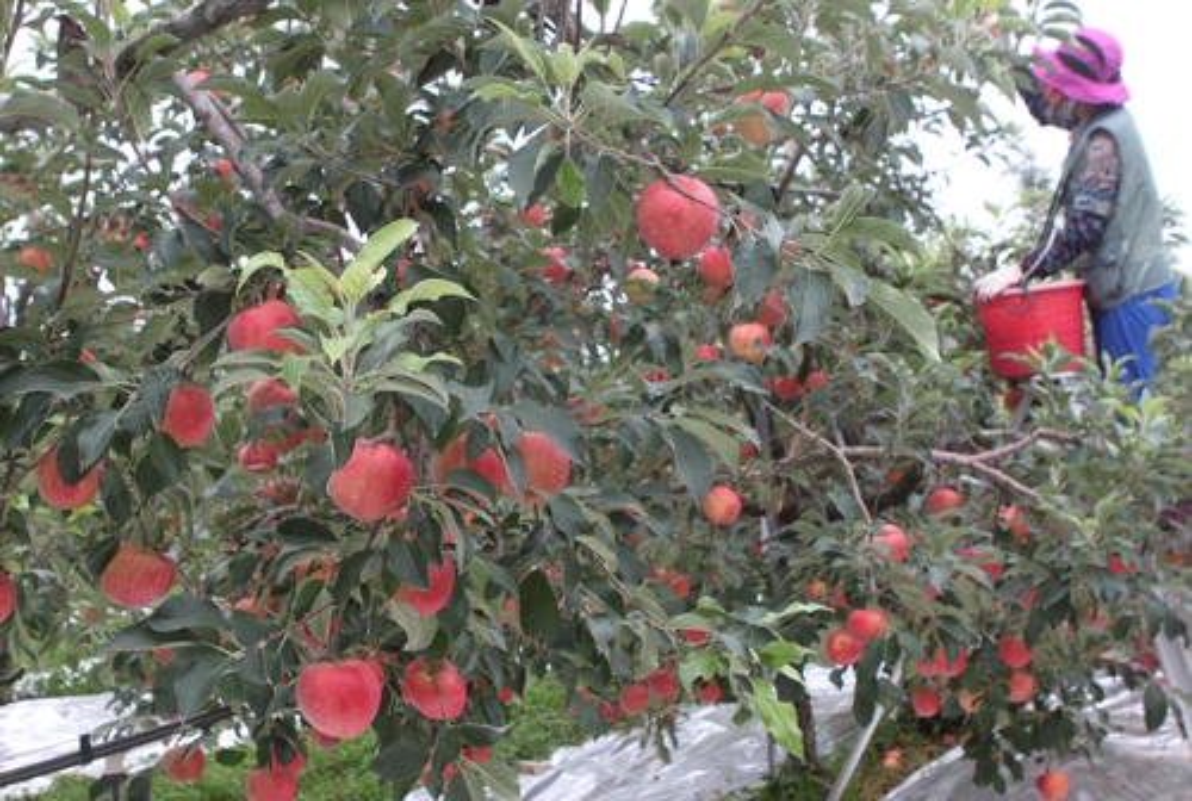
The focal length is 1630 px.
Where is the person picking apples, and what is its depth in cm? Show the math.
Pixel: (1100, 201)
Edges: (1076, 29), (1138, 396)
Apparent span = sqrt((1138 - 1076)^2 + (396 - 29)^2) = 372 px
Actual span: about 101.6 cm
Distance from the camera = focal length * actual span / apparent span = 1630 * 101.6 / 372 = 445.2 cm
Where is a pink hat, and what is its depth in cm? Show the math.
Pixel: (1085, 67)
Edges: (1035, 56), (1121, 79)
Apparent span = sqrt((1121 - 1035)^2 + (79 - 56)^2) = 89 px
Actual span: about 24.3 cm
Distance from the camera = focal length * actual span / apparent span = 1630 * 24.3 / 89 = 445.0 cm
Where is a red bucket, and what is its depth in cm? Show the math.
Pixel: (1033, 323)
Edges: (985, 346), (1083, 299)
Apparent span = sqrt((1083 - 985)^2 + (346 - 299)^2) = 109 px
Actual span: about 29.4 cm
Distance from the camera = focal length * actual span / apparent span = 1630 * 29.4 / 109 = 439.7 cm
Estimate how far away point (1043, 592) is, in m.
3.652
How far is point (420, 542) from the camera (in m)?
2.640
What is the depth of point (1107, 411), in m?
3.909
